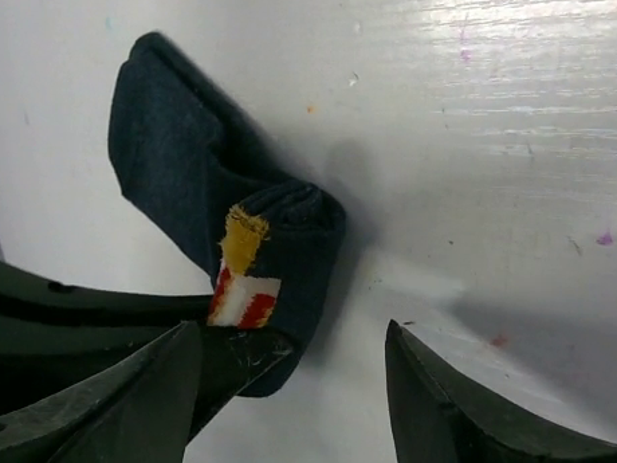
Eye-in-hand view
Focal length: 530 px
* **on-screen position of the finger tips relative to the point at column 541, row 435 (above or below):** above
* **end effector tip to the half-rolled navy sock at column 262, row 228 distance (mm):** 32
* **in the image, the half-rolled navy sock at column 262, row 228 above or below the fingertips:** above
